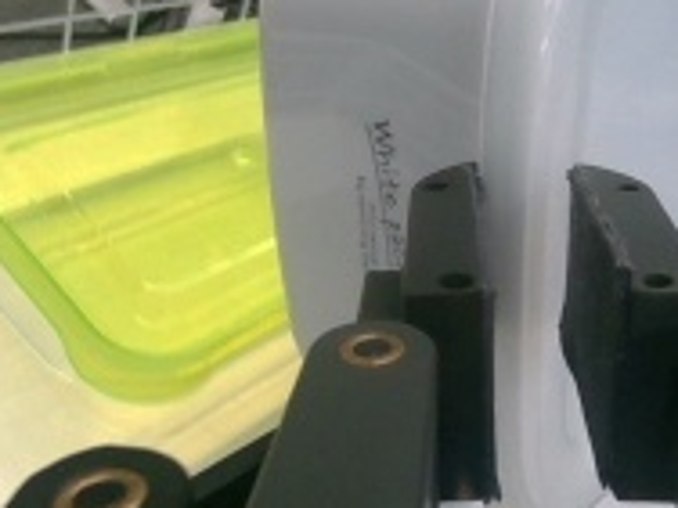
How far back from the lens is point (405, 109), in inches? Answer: approx. 6.0 in
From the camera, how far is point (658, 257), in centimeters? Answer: approx. 8.3 cm
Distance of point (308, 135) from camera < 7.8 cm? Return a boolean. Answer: false
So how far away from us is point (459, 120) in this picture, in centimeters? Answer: approx. 13.8 cm
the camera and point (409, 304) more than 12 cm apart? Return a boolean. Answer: false
